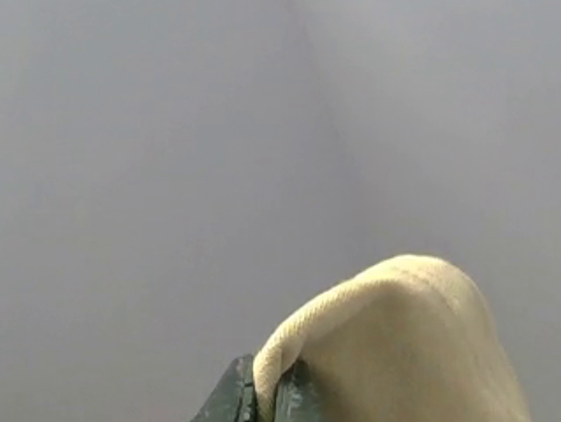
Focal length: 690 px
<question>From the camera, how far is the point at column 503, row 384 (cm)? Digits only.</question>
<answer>15.8</answer>
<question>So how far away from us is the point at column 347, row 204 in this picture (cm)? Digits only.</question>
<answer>96.9</answer>
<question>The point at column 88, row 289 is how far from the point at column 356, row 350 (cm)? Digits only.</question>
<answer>68.6</answer>
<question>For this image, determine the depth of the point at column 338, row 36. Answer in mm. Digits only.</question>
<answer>902</answer>
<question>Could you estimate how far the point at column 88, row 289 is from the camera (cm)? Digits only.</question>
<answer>78.7</answer>
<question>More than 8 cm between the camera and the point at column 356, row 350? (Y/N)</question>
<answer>Y.</answer>
